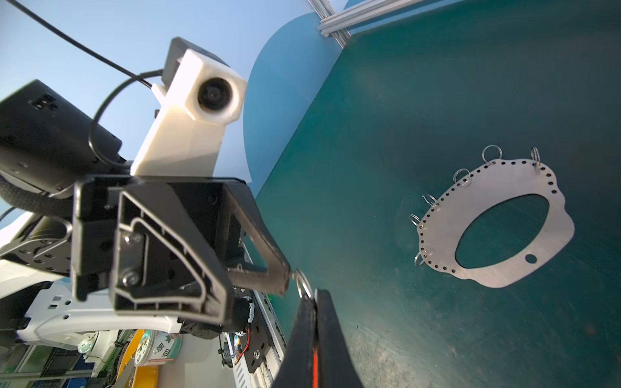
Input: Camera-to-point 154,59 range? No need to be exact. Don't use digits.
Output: twenty-one inches
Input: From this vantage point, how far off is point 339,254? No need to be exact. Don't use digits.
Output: sixteen inches
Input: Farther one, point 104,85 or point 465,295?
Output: point 104,85
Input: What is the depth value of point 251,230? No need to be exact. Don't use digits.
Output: six inches
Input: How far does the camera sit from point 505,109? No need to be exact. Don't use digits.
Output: twelve inches
